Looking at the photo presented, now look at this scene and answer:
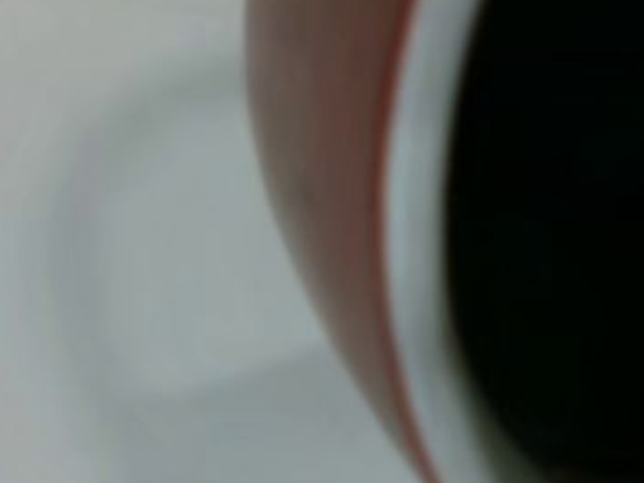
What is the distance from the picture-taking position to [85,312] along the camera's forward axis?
172mm

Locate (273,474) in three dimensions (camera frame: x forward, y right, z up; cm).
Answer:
(18.3, -0.8, -3.9)

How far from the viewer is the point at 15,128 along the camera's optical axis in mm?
163

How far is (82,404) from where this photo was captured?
176 mm

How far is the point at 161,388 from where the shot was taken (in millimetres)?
176

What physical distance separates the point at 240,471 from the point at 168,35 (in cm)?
7.2

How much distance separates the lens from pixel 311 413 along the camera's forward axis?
0.180 meters

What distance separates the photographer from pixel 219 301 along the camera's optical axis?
0.173 meters

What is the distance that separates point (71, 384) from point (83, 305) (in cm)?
1.4

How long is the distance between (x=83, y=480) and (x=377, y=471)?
0.161 ft

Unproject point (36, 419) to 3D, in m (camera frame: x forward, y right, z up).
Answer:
(0.176, -0.046, -0.029)

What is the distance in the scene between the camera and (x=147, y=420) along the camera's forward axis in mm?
178

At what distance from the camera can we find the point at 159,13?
0.159 meters

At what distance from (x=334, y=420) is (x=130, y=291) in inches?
1.57

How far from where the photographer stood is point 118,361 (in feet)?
0.572

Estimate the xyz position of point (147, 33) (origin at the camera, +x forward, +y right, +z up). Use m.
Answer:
(0.160, -0.025, 0.030)

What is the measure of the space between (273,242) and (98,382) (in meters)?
0.037
